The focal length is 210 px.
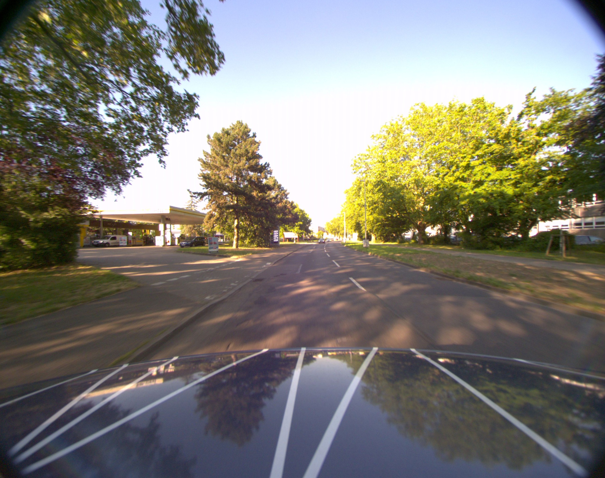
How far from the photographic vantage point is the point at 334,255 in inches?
856

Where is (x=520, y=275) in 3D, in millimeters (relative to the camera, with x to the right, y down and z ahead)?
(9748, 1551, 9566)

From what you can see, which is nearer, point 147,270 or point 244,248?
point 147,270

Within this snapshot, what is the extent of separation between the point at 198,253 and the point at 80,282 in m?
12.4

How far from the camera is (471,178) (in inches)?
906

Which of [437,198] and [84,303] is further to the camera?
[437,198]

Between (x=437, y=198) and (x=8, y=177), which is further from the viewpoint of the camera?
(x=437, y=198)

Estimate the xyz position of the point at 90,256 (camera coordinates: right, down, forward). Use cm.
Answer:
(-1796, 127, 1792)

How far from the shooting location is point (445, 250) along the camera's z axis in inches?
1043

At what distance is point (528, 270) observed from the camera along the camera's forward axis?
11.1 m

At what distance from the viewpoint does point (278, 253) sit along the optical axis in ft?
74.4

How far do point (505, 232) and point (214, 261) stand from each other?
2597 centimetres

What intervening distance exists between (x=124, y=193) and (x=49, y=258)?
5.51 m

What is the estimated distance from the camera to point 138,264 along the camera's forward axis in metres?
13.0

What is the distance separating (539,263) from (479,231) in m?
7.68

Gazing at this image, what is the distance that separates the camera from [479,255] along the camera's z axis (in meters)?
20.3

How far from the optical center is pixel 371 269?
501 inches

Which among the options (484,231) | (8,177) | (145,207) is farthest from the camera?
(145,207)

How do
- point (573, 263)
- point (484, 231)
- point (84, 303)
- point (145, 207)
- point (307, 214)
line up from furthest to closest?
point (307, 214), point (145, 207), point (484, 231), point (573, 263), point (84, 303)

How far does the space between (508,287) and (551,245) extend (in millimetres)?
11206

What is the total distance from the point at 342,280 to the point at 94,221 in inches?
525

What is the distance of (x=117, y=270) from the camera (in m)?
10.7

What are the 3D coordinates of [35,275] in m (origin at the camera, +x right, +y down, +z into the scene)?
(-11.30, 1.44, 8.94)
